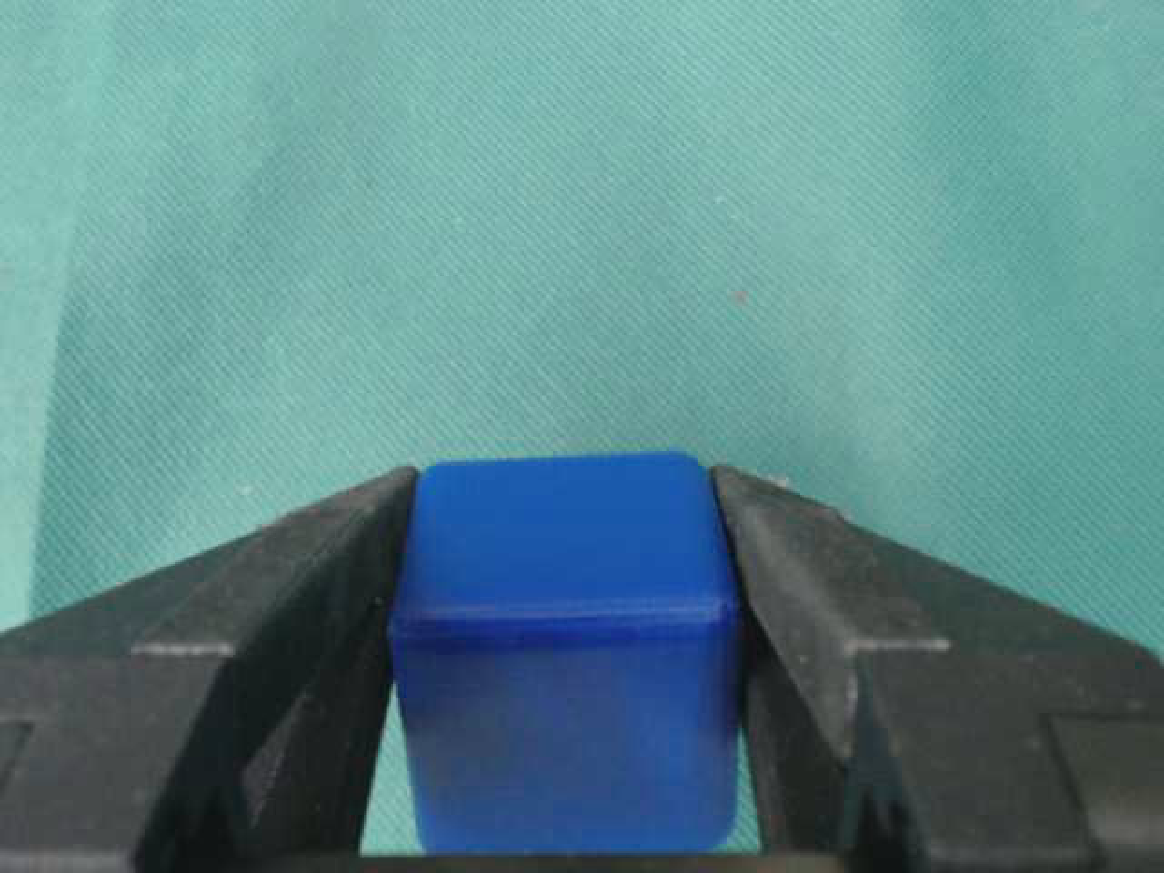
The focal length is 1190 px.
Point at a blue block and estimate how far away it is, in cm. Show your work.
Location: (566, 655)
Edge pixels: (394, 657), (737, 650)
Apparent size = √((737 - 394)² + (657 - 650)²) = 343 px
Actual size ≈ 3.6 cm
Depth = focal length × actual size / apparent size = 1190 × 3.6 / 343 = 12.5 cm
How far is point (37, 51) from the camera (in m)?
0.22
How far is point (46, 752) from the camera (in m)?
0.08
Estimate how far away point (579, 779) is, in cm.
13.1
